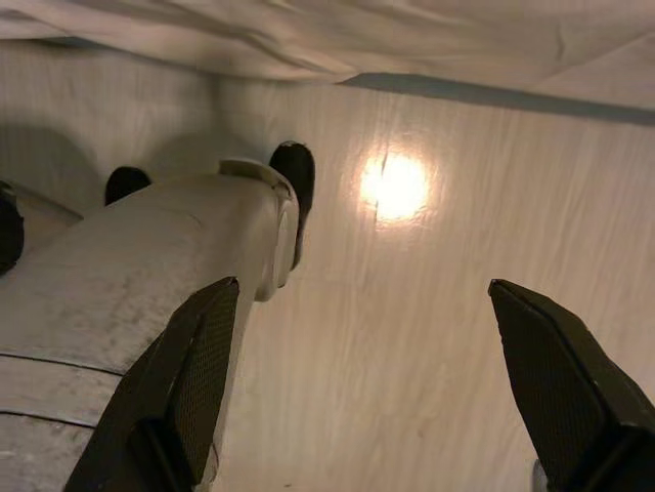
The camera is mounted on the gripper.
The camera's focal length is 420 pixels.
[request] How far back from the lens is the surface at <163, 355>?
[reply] The image puts the surface at <163, 355> at a depth of 3.1 inches.
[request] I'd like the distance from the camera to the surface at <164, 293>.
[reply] From the viewpoint of this photo, the surface at <164, 293> is 4.9 inches away.
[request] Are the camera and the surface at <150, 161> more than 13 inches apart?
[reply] yep
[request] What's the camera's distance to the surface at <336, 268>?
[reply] From the viewpoint of this photo, the surface at <336, 268> is 25.8 inches away.
